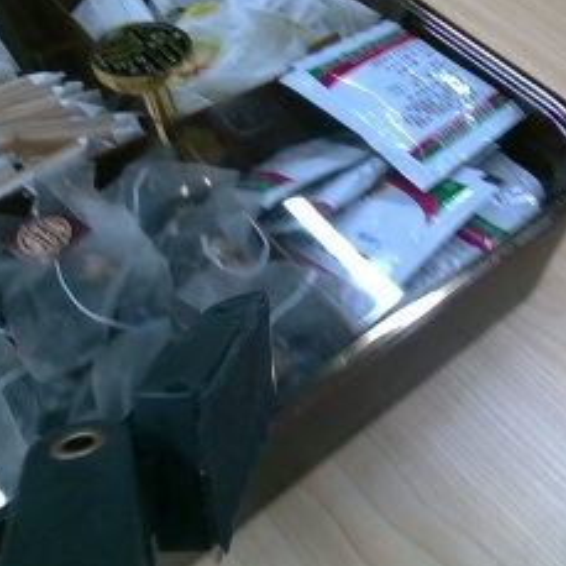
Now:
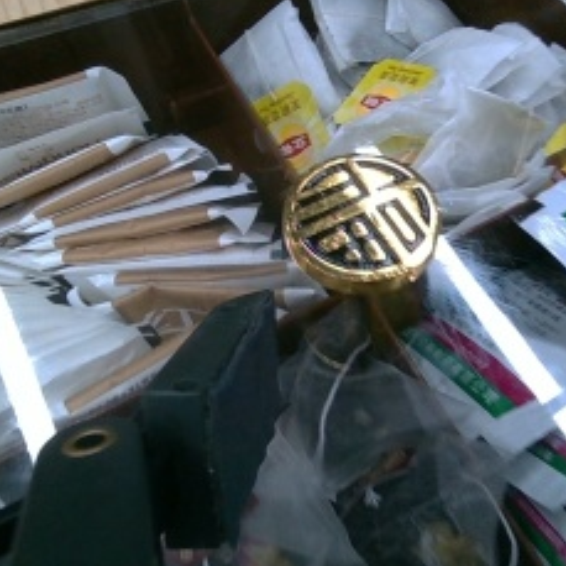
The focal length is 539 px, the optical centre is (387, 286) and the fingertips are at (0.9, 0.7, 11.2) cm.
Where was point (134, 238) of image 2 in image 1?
[5, 123]
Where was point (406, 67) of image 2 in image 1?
[209, 5]
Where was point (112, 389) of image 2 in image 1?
out of view
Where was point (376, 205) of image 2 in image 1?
[153, 47]
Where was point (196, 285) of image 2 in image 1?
[51, 134]
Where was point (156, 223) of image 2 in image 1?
[21, 111]
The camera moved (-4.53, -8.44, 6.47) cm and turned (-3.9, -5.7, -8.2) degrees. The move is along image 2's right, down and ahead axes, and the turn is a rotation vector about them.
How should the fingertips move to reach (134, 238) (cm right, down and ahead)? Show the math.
Same point in image 1: (5, 123)
Lens distortion: small
Corrected for the turn = (5, 123) rotated by (3.9, 5.7, 8.2) degrees = (100, 46)
Shift in y = 46 - 238 = -192 px
Pixels from centre = 46 - 286 = -240 px
Depth = (focal length * move down - pixels from centre * move ahead) / shift = (539 * (-8.44) - (-240) * 6.47) / (-192) = (-4549.16 - (-1552.8)) / (-192) = -2996.36 / (-192) = 15.6 cm
Right of the camera = (x - centre x) * depth / focal length = (134 - 387) * 15.6 / 539 = -7.3 cm
Down from the camera = (y - centre y) * depth / focal length = (238 - 286) * 15.6 / 539 = -1.4 cm
From the fingertips = (right, down, depth) - fingertips = (-7.3, -1.4, 15.6) - (0.9, 0.7, 11.2) = (-8.2, -2.1, 4.4) cm
Between the fingers? no
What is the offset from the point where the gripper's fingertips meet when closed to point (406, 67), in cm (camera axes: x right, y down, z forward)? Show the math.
Same point in image 1: (209, 5)
Lens distortion: small
Corrected for the turn = (209, 5) rotated by (3.9, 5.7, 8.2) degrees = (305, -55)
Shift in y = -55 - 67 = -122 px
Pixels from centre = -55 - 286 = -341 px
Depth = (focal length * move down - pixels from centre * move ahead) / shift = (539 * (-8.44) - (-341) * 6.47) / (-122) = (-4549.16 - (-2206.27)) / (-122) = -2342.89 / (-122) = 19.2 cm
Right of the camera = (x - centre x) * depth / focal length = (406 - 387) * 19.2 / 539 = 0.7 cm
Down from the camera = (y - centre y) * depth / focal length = (67 - 286) * 19.2 / 539 = -7.8 cm
From the fingertips = (right, down, depth) - fingertips = (0.7, -7.8, 19.2) - (0.9, 0.7, 11.2) = (-0.2, -8.5, 8.0) cm
Between the fingers? no
